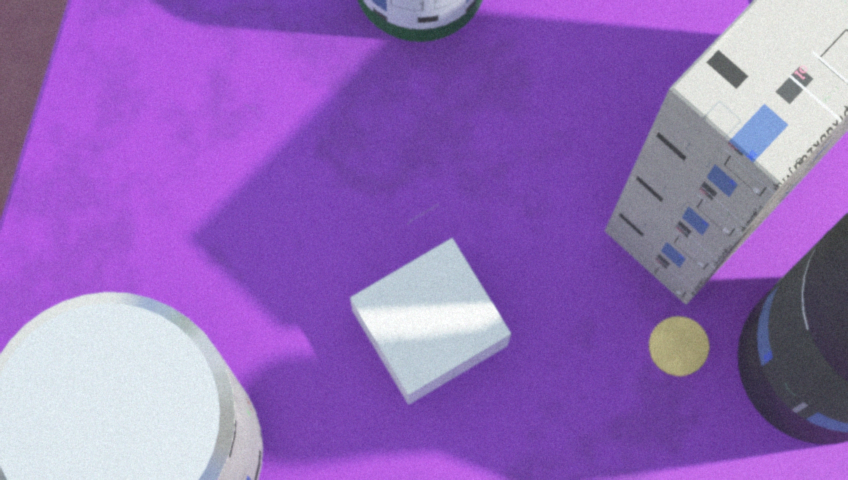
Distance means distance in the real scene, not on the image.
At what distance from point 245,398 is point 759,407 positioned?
17.8cm

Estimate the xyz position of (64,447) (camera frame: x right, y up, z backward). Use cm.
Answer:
(-10.3, -6.0, -54.2)

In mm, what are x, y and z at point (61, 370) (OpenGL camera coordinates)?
(-105, -38, -546)

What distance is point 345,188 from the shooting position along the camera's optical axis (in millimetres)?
671

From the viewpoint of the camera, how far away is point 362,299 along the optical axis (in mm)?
636

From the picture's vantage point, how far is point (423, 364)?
0.632m

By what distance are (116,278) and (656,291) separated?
0.625 ft

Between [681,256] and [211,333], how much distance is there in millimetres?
167

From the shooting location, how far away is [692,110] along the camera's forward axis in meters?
0.496

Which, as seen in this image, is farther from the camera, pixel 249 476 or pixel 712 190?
pixel 249 476

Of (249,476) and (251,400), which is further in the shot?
(251,400)

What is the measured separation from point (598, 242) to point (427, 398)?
0.082m

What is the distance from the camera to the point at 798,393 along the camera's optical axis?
59.3 cm

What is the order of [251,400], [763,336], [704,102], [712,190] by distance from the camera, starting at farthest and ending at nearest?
1. [251,400]
2. [763,336]
3. [712,190]
4. [704,102]

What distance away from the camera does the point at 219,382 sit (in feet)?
1.795

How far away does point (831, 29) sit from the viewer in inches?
19.65

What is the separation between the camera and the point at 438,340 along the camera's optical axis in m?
0.633
